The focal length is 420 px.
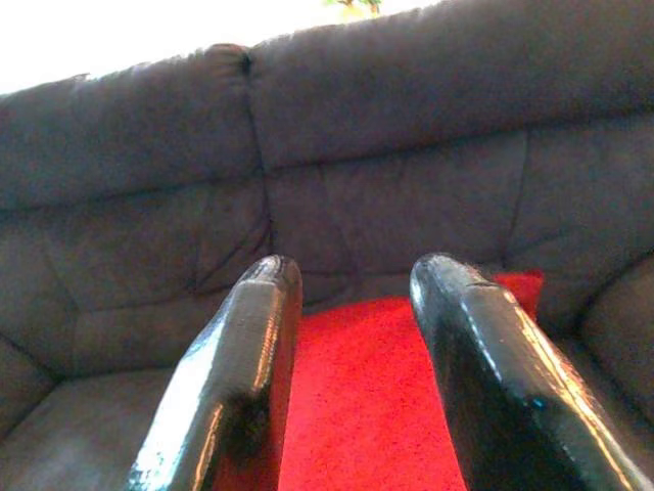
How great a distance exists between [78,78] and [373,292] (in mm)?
557

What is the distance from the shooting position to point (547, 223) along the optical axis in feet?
1.87

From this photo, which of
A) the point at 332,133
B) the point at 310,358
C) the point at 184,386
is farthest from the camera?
the point at 332,133

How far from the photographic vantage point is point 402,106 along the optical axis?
0.56 meters

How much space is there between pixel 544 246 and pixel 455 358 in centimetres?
57.1

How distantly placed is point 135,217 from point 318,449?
0.47 meters

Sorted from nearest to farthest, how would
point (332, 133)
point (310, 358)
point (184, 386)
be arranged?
point (184, 386) → point (310, 358) → point (332, 133)

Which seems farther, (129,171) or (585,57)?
(129,171)

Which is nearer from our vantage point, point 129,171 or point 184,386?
point 184,386

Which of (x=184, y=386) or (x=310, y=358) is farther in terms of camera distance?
(x=310, y=358)

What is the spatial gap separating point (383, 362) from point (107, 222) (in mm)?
502

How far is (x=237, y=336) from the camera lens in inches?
2.53

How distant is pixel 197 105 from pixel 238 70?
0.262ft

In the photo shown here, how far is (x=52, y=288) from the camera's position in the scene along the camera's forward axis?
0.69m

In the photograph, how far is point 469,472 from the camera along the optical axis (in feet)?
0.24

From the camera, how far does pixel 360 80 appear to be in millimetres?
558

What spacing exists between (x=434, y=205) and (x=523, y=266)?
0.15m

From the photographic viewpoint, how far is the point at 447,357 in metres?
0.08

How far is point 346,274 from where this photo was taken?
634 millimetres

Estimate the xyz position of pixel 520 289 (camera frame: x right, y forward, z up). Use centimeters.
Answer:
(24.1, 53.6, -5.7)

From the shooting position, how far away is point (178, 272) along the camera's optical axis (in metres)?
0.66

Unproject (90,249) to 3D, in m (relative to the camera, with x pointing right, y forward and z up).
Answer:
(-0.399, 0.673, -0.005)

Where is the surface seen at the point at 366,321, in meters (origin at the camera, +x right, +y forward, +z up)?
(0.040, 0.512, -0.093)
